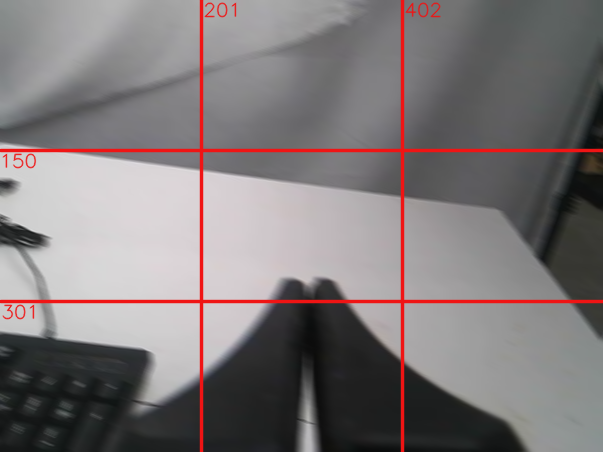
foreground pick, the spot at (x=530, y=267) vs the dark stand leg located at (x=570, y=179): the spot at (x=530, y=267)
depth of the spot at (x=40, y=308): 394 millimeters
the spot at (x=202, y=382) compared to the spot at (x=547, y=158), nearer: the spot at (x=202, y=382)
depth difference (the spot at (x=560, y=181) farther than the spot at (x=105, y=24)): 167 millimeters
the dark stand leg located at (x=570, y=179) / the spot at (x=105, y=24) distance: 991 millimeters
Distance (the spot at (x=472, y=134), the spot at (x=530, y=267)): 462 millimeters
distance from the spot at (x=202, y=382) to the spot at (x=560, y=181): 1120 millimeters
